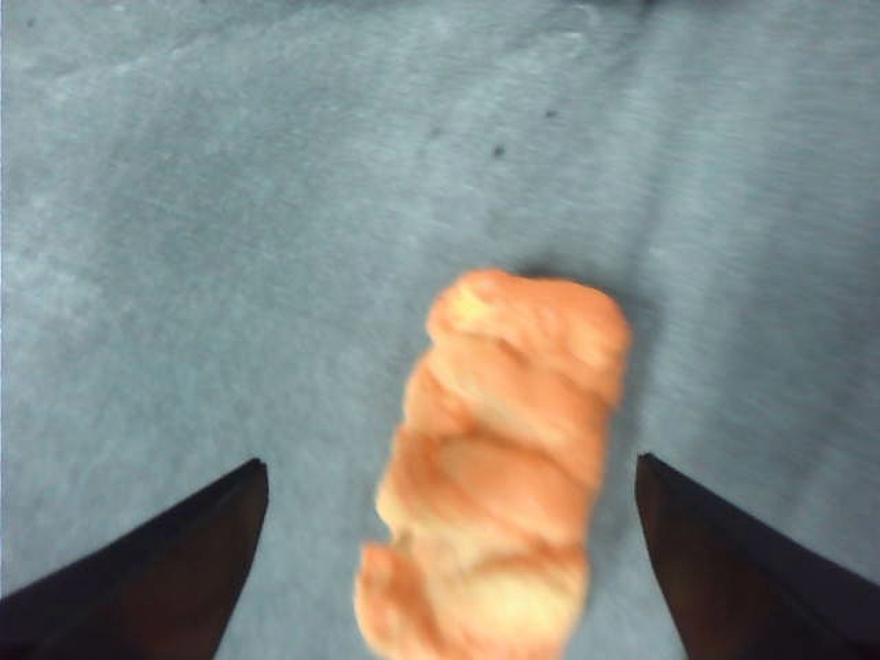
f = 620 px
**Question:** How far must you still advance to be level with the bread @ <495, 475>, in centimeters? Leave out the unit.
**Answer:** 2.4

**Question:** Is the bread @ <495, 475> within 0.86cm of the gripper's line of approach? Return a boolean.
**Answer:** false

